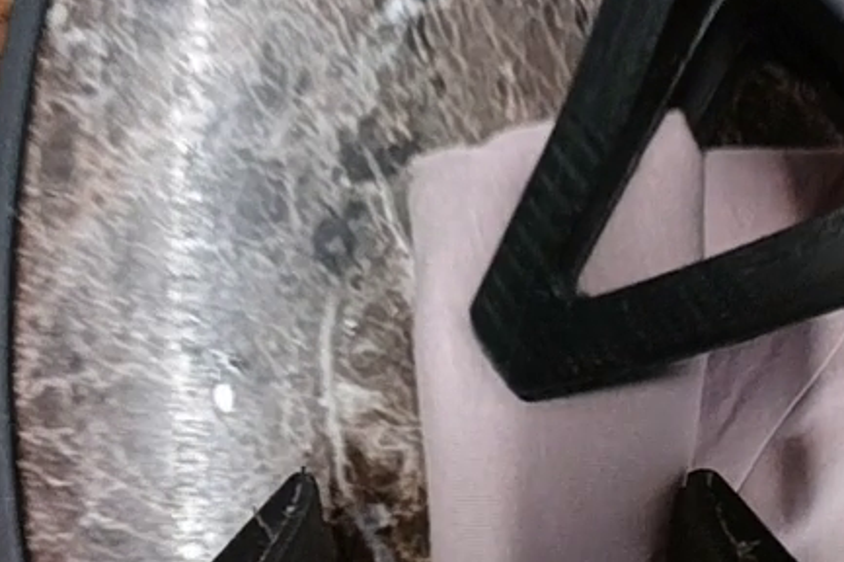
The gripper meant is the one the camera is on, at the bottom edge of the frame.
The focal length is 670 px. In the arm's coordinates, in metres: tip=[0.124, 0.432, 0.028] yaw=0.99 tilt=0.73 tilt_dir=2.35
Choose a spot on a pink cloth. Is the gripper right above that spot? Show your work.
Pink cloth: pixel (837, 420)
Where the gripper would land: (499, 540)
Gap right in the image ≈ 0.066 m
Gap up in the image ≈ 0.015 m
Image right, in the arm's axes = (cos(yaw), sin(yaw)) = (cos(0.99), sin(0.99)) = (0.549, 0.836)
Image up, in the arm's axes = (-sin(yaw), cos(yaw)) = (-0.836, 0.549)
Move = gap right * image right + gap up * image up = 0.066 * (0.549, 0.836) + 0.015 * (-0.836, 0.549) = (0.024, 0.063) m
New position = tip + move = (0.124, 0.432) + (0.024, 0.063) = (0.148, 0.495) m
Distance to move = sqrt(0.024^2 + 0.063^2) = 0.067 m
Lined up (within 0.02 m)? 0.067 >= 0.02, so no
